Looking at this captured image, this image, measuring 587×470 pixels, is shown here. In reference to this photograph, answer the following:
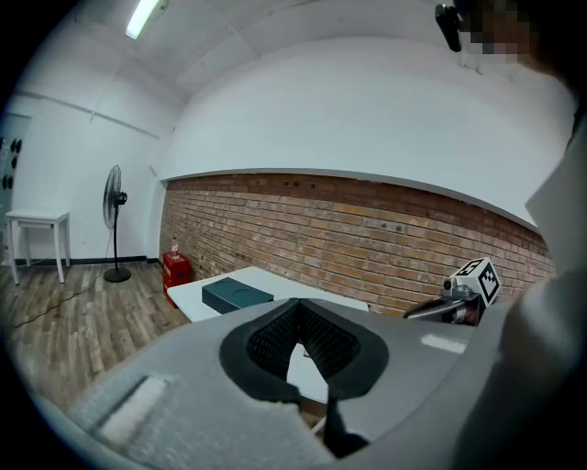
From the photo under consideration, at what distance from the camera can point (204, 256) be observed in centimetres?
121.6

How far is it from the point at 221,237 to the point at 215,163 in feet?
2.08

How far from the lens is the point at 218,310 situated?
419 millimetres

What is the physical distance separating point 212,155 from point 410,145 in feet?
4.71

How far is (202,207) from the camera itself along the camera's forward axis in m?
1.26

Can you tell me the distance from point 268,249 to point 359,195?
2.198 feet

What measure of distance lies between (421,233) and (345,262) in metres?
0.46

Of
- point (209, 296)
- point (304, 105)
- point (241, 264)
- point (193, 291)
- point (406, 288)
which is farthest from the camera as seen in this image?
point (241, 264)

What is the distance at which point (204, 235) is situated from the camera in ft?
4.02

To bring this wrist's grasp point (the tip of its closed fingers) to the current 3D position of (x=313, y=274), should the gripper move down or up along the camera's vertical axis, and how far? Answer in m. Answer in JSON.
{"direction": "down", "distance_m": 0.193}

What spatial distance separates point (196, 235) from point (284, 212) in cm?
104.8

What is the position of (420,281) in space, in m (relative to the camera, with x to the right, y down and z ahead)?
(0.689, 0.264, 0.582)

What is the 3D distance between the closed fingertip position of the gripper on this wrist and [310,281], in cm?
75.2

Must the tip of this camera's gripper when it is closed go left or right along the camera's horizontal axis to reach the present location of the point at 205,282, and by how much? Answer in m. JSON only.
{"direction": "left", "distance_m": 0.441}

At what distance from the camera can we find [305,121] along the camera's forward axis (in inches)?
27.89

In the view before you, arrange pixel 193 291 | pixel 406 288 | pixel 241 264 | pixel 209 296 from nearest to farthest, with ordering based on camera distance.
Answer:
pixel 209 296
pixel 193 291
pixel 406 288
pixel 241 264

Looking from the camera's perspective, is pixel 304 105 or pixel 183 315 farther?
pixel 183 315

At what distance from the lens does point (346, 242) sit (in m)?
0.75

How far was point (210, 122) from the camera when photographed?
1.11m

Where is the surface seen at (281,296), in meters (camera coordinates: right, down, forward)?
(-0.067, 0.315, 0.645)

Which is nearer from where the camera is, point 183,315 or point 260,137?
point 260,137

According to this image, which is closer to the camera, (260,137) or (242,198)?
(260,137)

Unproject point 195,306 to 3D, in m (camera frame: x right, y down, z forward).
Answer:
(-0.364, 0.269, 0.411)

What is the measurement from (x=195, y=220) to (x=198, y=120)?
4.254 feet

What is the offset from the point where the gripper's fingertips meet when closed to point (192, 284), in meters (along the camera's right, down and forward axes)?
(-0.482, 0.182, 0.423)

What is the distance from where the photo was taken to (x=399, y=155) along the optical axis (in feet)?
1.72

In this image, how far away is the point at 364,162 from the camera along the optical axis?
0.59 m
